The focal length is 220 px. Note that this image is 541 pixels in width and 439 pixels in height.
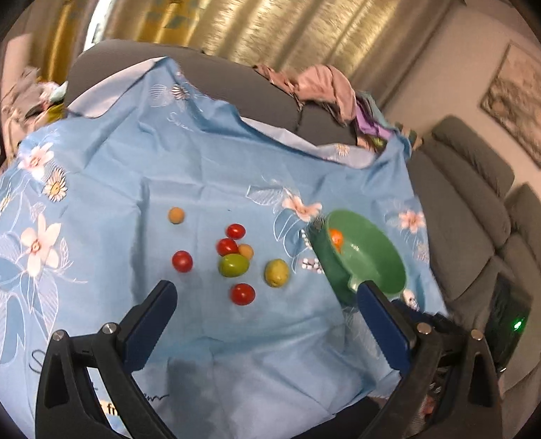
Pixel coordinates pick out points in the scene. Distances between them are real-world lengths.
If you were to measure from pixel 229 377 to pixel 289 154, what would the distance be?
63.4 cm

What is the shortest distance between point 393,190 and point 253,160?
1.992ft

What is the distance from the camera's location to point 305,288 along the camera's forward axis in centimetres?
31.8

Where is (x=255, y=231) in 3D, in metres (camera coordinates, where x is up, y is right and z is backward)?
(-0.021, -0.027, -0.383)

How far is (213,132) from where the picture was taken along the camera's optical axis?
0.56 meters

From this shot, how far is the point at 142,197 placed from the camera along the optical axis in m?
0.28

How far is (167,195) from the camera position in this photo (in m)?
0.33

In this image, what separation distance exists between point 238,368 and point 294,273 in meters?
0.18

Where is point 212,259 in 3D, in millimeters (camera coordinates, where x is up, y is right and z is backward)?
(-59, -85, -301)

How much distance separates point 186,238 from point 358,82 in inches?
54.92

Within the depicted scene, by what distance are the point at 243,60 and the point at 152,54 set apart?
57.1 cm

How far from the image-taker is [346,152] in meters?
0.71

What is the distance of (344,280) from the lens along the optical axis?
1.000 ft

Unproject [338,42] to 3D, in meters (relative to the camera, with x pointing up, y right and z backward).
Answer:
(0.983, 0.377, -0.849)

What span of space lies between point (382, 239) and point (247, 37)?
3.308 feet

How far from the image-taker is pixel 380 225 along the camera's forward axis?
26.55 inches

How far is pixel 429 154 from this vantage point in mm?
883

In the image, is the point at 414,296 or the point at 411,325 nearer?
the point at 411,325

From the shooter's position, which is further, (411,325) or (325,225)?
(325,225)

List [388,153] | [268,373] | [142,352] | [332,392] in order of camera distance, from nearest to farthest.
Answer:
[142,352] → [268,373] → [332,392] → [388,153]

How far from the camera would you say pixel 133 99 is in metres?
0.41

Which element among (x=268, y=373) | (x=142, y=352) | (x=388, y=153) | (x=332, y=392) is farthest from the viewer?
(x=388, y=153)

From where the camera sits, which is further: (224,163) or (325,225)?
(224,163)
